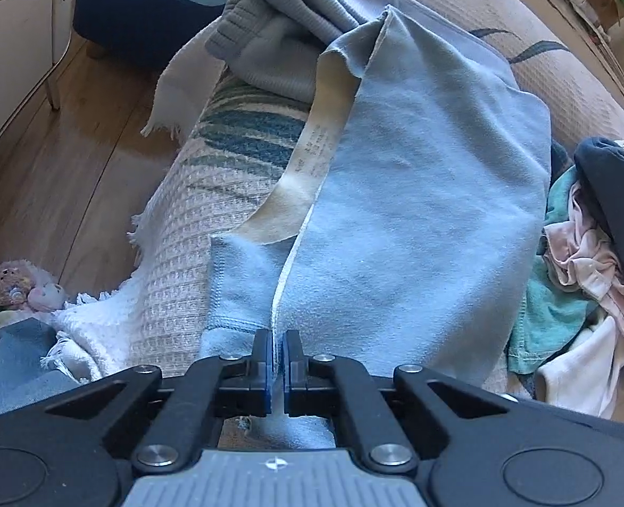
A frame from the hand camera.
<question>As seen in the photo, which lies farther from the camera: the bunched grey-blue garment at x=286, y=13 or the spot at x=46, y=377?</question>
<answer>bunched grey-blue garment at x=286, y=13</answer>
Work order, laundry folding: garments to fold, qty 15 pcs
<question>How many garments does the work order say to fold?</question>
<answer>The work order says 15 pcs.</answer>
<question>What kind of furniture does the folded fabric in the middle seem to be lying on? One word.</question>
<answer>Sofa</answer>
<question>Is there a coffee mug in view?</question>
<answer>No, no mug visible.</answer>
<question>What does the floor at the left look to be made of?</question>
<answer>It looks like wood planks.</answer>
